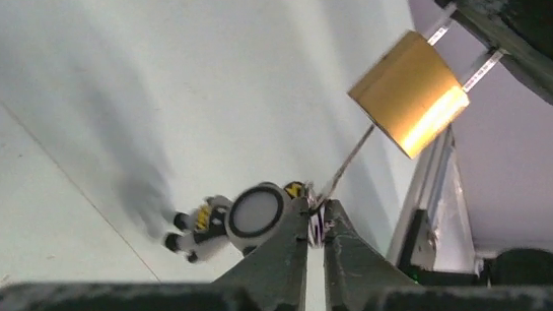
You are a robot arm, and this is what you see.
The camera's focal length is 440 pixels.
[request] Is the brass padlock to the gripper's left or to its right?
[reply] It's right for the brass padlock.
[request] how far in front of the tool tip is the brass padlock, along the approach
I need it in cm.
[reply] Still 1.0 centimeters.
